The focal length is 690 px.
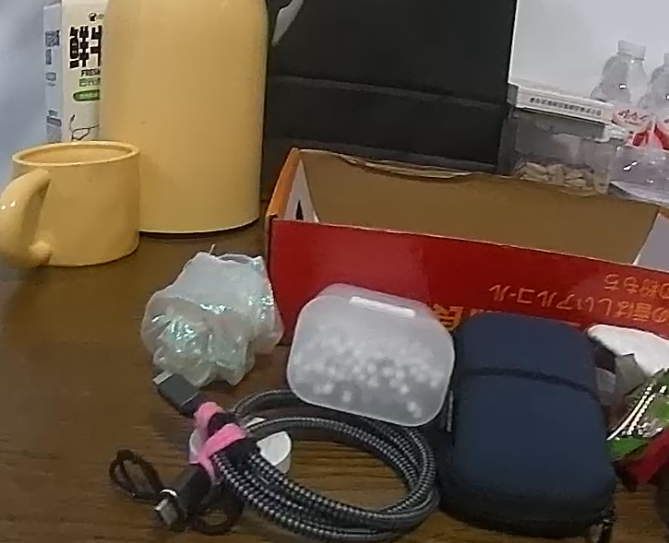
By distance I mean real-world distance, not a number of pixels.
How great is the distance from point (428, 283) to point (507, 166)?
1.244 feet

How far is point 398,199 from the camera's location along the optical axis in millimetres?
573

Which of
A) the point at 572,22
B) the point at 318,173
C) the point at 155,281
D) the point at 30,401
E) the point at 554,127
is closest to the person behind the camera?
the point at 30,401

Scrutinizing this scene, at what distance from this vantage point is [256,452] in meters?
0.229

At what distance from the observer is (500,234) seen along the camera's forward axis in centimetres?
58.3

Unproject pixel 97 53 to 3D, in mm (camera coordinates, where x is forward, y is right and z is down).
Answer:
(580, -209, -206)

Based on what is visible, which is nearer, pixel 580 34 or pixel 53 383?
pixel 53 383

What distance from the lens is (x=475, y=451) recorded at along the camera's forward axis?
0.810ft

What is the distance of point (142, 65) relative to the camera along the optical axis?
0.506 meters

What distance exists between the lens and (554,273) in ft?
1.161

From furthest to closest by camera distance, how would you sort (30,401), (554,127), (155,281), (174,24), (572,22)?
(572,22), (554,127), (174,24), (155,281), (30,401)

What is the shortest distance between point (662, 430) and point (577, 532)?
68 millimetres

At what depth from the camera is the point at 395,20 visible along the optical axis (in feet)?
2.106

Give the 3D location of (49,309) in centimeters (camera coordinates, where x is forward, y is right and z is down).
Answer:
(39.7, -17.4, 1.9)

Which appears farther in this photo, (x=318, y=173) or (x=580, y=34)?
(x=580, y=34)

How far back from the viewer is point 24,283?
434 mm

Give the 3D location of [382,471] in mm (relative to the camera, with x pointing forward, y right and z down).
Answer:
(268, 20, 80)

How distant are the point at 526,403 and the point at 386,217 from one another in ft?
1.056

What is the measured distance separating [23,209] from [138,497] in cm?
25.2

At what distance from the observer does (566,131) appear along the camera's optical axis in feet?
2.103

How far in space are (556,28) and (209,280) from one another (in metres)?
0.608

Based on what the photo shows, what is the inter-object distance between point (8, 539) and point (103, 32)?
1.419 ft

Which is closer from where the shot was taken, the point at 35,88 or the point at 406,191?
the point at 406,191
